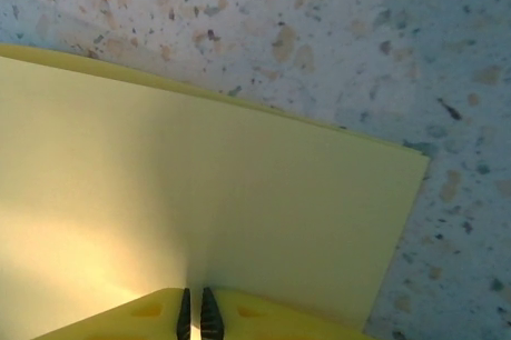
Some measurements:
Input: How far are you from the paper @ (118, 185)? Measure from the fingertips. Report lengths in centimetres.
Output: approx. 3.2 cm
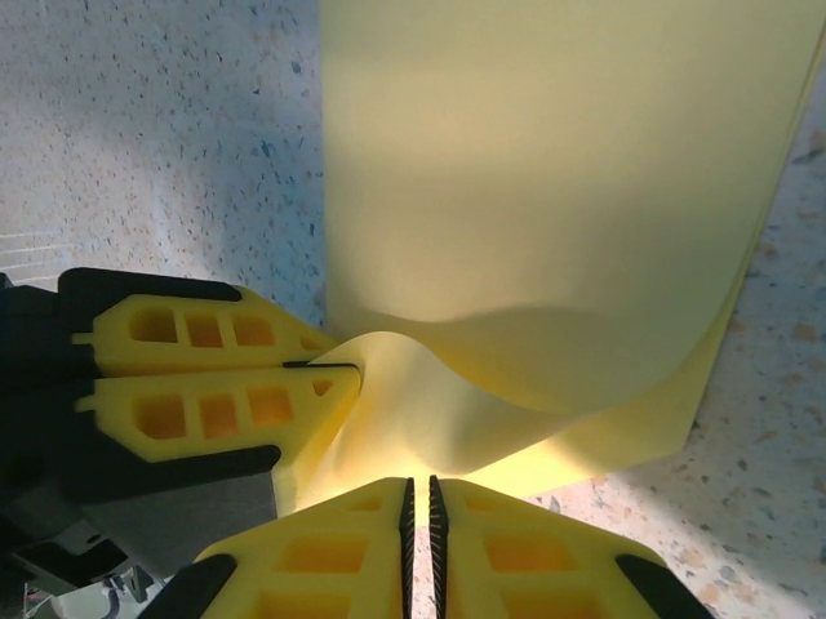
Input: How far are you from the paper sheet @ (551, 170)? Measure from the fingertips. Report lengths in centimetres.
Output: approx. 6.5 cm
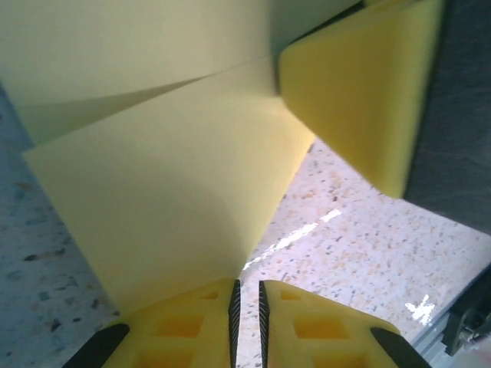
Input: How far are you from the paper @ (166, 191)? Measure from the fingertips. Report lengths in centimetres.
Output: approx. 4.4 cm
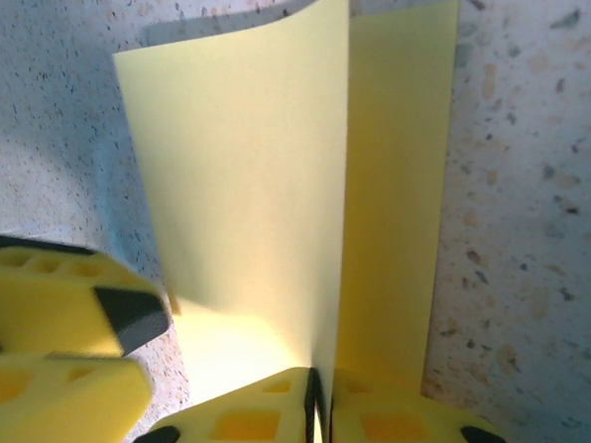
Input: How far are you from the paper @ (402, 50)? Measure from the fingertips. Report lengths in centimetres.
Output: approx. 7.4 cm
